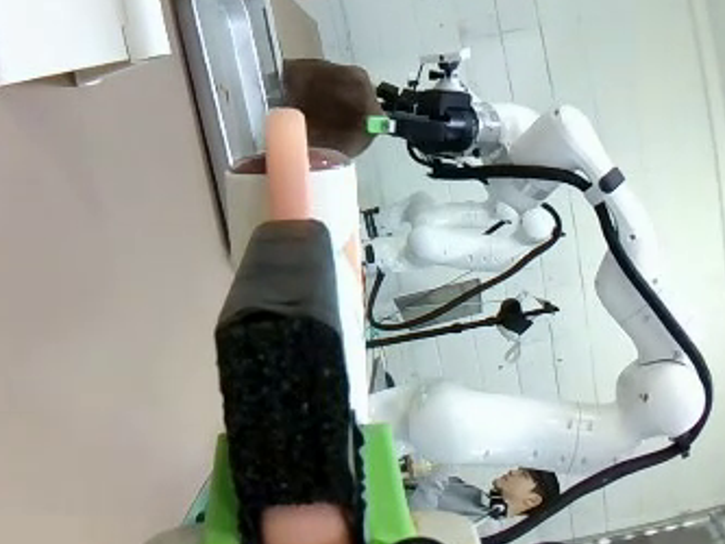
Query: Which is nearer to the camera, would you say: point (177,177) or the roller at pixel (290,347)?
Result: The roller at pixel (290,347).
Query: Depth estimate for point (451,131), please. (in inches) No need to be exact.
Result: 42 in.
Query: At what distance from the camera does point (9,62) appear? (in inches) No need to be exact.
Result: 17 in.
Query: How far away from the viewer does point (42,312) sit? (in inches) No need to be exact.
Result: 17 in.
Query: What distance is point (643,31) from the camera at? (in inches) No need to be exact.
Result: 149 in.
Query: How far back from the lens is point (521,66)? (in inches) No need to be exact.
Result: 154 in.
